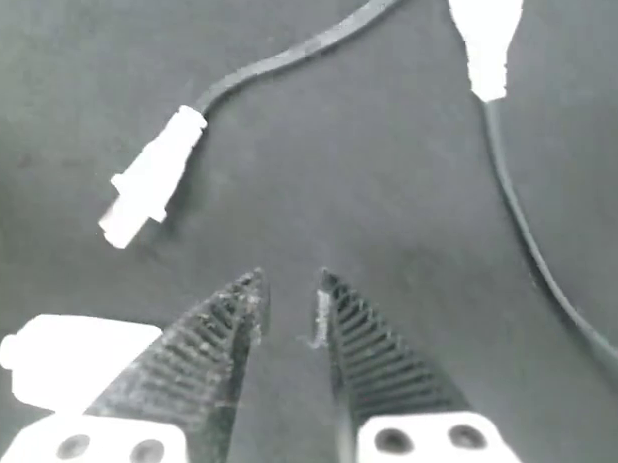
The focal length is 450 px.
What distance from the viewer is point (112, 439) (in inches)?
2.86

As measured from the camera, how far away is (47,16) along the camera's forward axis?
0.156 m

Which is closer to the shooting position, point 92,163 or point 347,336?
point 347,336

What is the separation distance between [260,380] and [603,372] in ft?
0.472

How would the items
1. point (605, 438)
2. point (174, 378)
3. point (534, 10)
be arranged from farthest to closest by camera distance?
point (605, 438), point (534, 10), point (174, 378)

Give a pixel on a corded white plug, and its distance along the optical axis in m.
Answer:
(150, 177), 0.158 m

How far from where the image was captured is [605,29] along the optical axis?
0.167m

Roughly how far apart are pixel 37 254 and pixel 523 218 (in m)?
0.187

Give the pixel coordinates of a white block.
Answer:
(66, 358)

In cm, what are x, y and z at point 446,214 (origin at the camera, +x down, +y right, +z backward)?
(-0.7, 5.3, -17.7)

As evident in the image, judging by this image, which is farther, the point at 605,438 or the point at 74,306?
the point at 605,438

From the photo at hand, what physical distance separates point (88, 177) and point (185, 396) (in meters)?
0.113

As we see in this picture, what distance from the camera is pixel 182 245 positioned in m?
0.174

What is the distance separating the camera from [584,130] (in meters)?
0.174

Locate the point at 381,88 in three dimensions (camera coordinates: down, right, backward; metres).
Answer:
(-0.052, 0.027, -0.167)

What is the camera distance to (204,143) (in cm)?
16.7

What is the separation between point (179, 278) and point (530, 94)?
0.491 feet

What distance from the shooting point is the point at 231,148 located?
168mm

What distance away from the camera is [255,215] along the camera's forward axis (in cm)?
17.3
